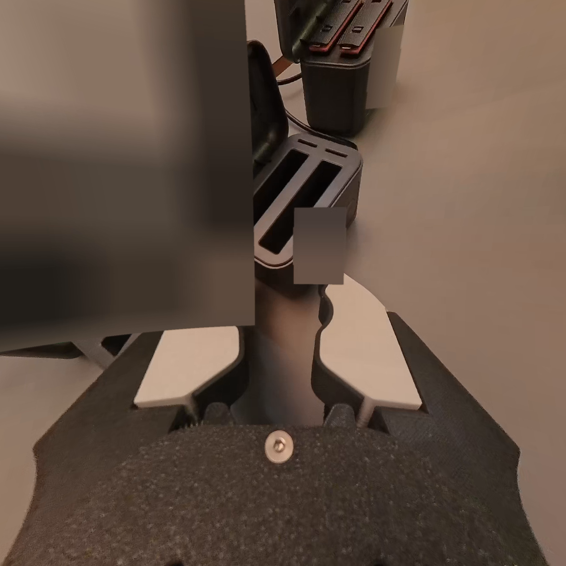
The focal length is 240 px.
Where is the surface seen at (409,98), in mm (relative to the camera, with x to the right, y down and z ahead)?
(100, -146, 187)

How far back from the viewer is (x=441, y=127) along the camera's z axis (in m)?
0.17

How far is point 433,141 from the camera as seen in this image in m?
0.17

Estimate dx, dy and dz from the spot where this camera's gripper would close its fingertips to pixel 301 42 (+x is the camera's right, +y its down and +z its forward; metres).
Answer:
(0.013, -0.146, 0.009)

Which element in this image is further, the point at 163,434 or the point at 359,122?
the point at 359,122

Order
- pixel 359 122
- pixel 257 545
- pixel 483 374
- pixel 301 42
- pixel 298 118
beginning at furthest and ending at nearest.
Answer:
pixel 298 118 → pixel 359 122 → pixel 301 42 → pixel 483 374 → pixel 257 545

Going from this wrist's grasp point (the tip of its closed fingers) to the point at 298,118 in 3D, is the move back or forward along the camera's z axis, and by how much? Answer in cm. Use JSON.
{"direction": "forward", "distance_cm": 6.2}

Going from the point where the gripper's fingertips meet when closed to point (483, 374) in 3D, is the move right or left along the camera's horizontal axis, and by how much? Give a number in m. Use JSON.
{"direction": "right", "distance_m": 0.100}

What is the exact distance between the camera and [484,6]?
20.5 centimetres

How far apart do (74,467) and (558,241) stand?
0.718ft

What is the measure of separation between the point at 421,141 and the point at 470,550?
0.21 metres

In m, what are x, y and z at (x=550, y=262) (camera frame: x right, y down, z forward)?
(0.144, -0.011, 0.127)

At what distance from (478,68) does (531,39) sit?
1.78 inches

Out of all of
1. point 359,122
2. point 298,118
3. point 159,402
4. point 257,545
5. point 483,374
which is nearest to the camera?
point 257,545

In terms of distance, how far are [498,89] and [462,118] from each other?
0.119ft

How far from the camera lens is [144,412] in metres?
0.06

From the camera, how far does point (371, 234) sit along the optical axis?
15.5cm

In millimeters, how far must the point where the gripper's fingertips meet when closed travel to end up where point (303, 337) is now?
44

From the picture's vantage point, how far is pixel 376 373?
0.226 feet

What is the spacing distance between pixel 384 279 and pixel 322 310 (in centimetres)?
5.9

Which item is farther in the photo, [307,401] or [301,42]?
[301,42]

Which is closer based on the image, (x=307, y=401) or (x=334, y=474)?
(x=334, y=474)

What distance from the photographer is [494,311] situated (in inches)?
4.93

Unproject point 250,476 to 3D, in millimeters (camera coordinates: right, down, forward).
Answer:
(-6, 36, 45)

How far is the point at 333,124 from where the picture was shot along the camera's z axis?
18.3 centimetres

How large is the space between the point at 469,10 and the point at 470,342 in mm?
289

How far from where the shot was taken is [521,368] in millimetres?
114
